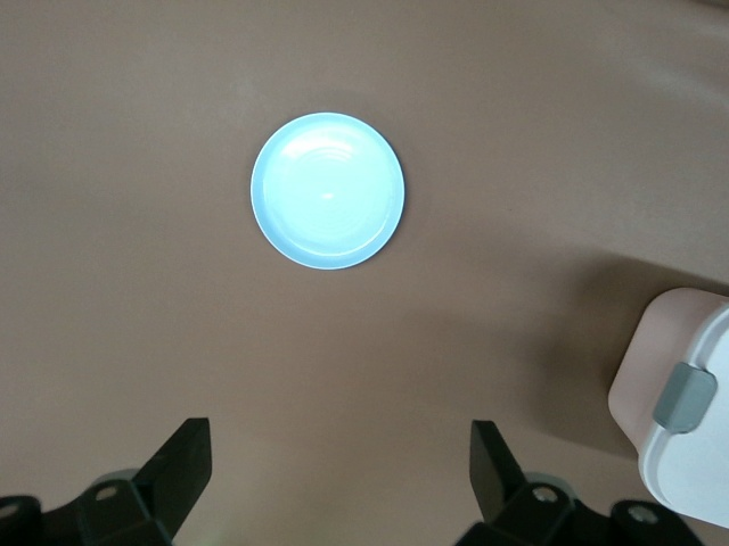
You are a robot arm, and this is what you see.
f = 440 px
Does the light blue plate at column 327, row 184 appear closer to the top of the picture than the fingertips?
yes
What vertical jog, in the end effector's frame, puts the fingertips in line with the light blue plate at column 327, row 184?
up: 14.2 centimeters
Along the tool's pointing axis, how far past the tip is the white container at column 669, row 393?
25.1 centimeters
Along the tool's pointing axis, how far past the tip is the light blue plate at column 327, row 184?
38.9 centimeters
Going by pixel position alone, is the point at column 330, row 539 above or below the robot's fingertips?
below
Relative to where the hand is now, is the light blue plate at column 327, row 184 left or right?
left
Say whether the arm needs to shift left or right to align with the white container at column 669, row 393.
right
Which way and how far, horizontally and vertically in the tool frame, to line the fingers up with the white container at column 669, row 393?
right: 29.9 centimeters and down: 7.1 centimeters
